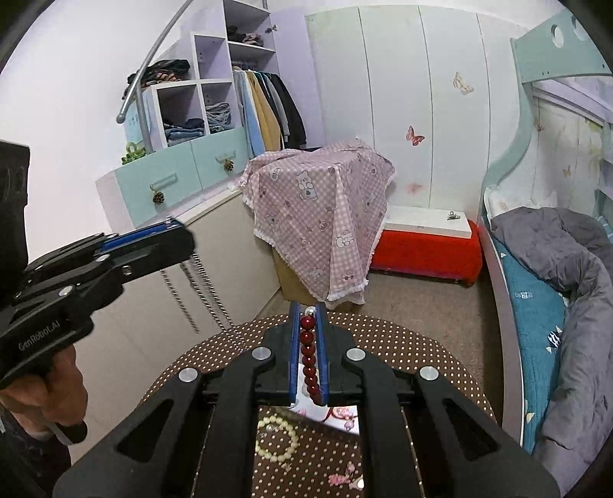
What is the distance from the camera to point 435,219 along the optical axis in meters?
1.302

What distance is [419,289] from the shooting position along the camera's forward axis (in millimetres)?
1364

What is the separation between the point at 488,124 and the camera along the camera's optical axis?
96.8 centimetres

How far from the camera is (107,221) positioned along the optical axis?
85.7 centimetres

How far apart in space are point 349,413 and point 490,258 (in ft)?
3.956

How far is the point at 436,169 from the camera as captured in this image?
1.306m

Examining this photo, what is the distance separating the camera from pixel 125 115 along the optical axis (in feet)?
1.904

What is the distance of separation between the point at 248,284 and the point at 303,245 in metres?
0.358

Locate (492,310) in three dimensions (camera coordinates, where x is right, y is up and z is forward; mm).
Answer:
(1129, -366, 1062)

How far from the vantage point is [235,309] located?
113.4 centimetres

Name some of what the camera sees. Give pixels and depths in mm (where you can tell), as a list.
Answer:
- brown dotted tablecloth (402, 345): 335 mm
- red bead bracelet (308, 356)

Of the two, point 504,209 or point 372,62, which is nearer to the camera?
point 504,209

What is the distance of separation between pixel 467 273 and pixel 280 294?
47.08 inches

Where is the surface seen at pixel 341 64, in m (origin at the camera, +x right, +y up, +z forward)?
(0.234, 1.198, 1.175)

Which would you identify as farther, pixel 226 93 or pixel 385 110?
pixel 385 110

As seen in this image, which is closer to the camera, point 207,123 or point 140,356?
point 140,356

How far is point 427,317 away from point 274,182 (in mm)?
1080

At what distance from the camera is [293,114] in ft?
4.333
